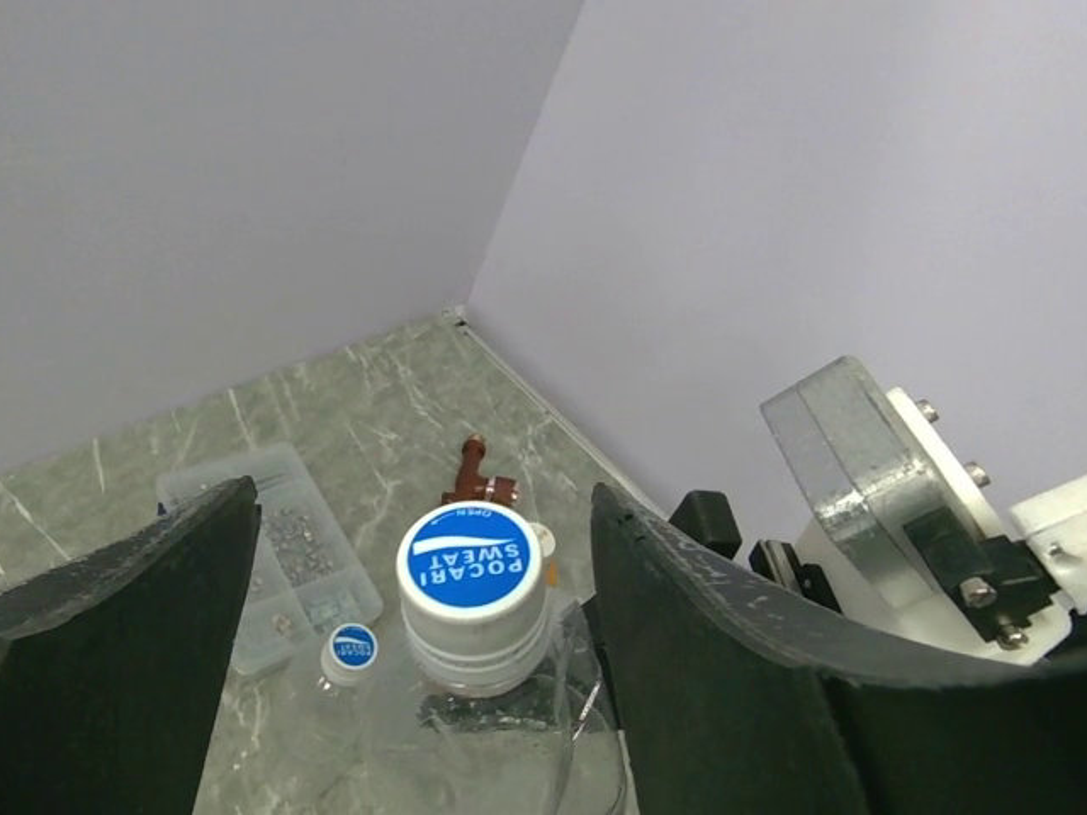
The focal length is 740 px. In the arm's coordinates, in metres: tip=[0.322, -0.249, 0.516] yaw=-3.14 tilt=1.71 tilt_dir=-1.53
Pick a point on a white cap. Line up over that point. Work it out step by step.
White cap: pixel (467, 561)
Where the gripper would land: (418, 510)
Gap right in the image ≈ 0.011 m
Gap up in the image ≈ -0.011 m
Image right, in the arm's axes = (cos(yaw), sin(yaw)) = (cos(-3.14), sin(-3.14)) = (-1.000, -0.002)
Image up, in the arm's axes = (-sin(yaw), cos(yaw)) = (0.002, -1.000)
Move = gap right × image right + gap up × image up = 0.011 × (-1.000, -0.002) + (-0.011) × (0.002, -1.000) = (-0.011, 0.011) m
Target = tip + move = (0.322, -0.249) + (-0.011, 0.011) = (0.311, -0.238) m
Length of the move = √((-0.011)² + 0.011²) = 0.016 m
Lined up before moving (within 0.02 m)? 0.016 < 0.02, so yes
